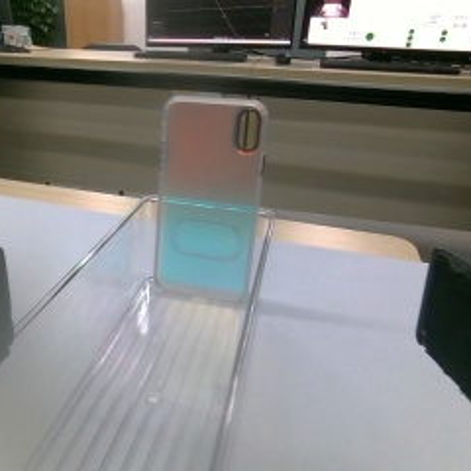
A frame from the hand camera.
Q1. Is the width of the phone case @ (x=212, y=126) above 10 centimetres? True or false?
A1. False

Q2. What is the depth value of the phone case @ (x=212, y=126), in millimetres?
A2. Approximately 297 millimetres

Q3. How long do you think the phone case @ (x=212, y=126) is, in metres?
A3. Approximately 0.145 metres

